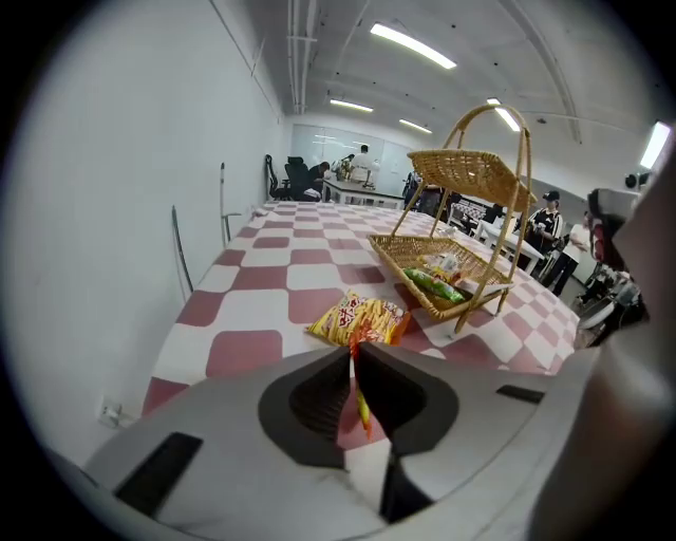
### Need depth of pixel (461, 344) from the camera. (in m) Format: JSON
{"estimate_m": 0.180}

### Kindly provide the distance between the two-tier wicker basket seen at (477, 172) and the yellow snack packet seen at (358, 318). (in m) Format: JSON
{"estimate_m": 0.211}

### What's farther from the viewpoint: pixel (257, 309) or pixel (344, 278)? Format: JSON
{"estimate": "pixel (344, 278)"}

